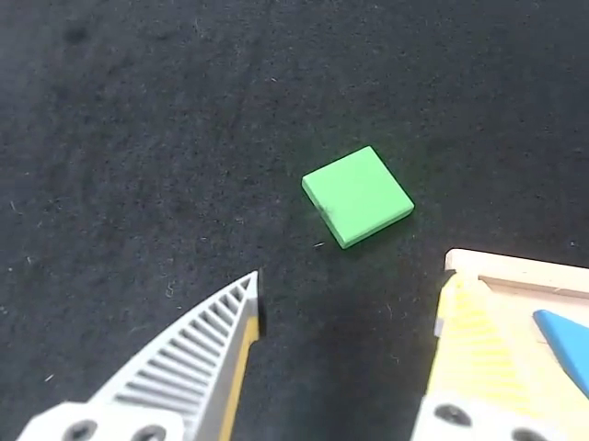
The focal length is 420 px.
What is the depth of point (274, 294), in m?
0.167
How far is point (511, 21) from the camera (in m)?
0.222
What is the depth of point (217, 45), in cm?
22.0
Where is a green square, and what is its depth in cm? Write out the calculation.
Location: (358, 195)
Edges: (338, 160), (378, 231)
Size in pixels = √((378 − 338)² + (231 − 160)²) = 81 px
Actual size ≈ 3.5 cm
Depth = focal length × actual size / size in pixels = 420 × 3.5 / 81 = 18.1 cm
